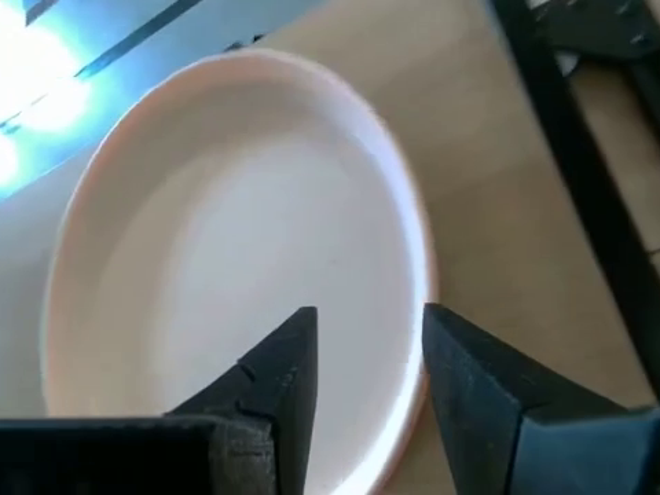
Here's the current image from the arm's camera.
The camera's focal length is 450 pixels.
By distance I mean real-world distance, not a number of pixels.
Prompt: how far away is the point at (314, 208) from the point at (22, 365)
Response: 8 inches.

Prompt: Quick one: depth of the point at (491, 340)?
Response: 3 inches.

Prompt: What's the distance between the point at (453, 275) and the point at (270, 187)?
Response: 3 inches.

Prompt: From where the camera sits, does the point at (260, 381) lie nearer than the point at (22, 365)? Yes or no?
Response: Yes.

